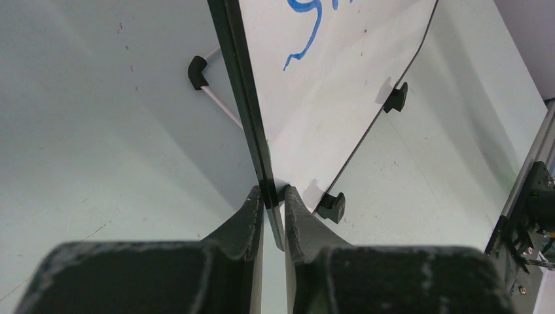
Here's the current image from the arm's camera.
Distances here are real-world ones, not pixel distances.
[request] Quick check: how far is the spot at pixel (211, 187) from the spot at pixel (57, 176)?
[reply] About 9 centimeters.
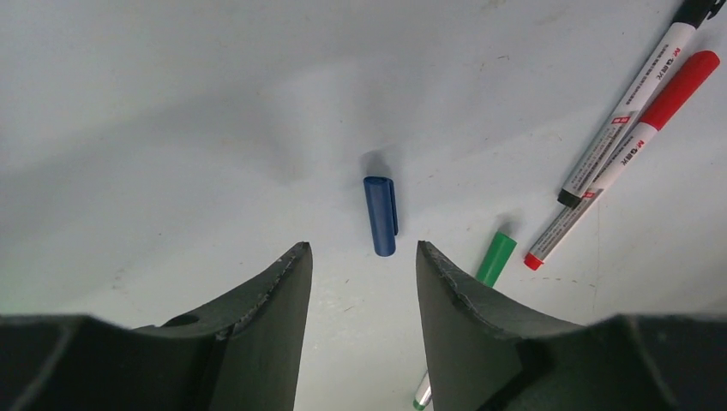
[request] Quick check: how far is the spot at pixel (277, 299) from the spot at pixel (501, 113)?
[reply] About 14 centimeters.
